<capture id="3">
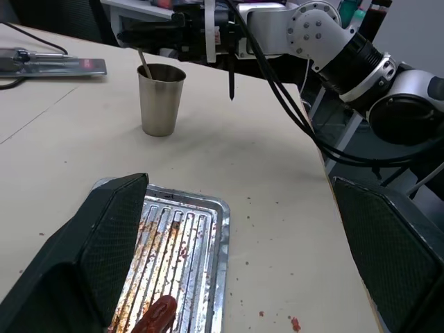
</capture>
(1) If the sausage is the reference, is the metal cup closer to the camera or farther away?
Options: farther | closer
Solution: farther
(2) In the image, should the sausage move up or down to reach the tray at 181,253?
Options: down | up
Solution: up
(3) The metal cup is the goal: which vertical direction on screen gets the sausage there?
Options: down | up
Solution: up
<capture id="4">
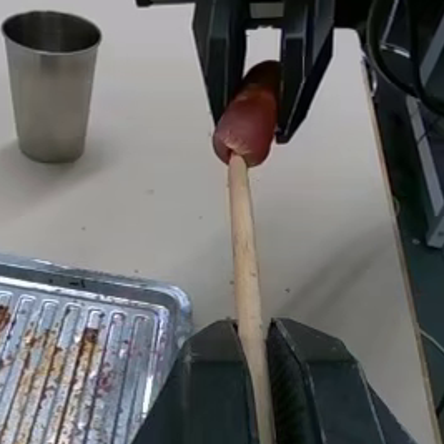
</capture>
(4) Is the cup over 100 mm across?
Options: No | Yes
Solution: No
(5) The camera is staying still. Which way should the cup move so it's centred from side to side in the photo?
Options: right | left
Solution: right
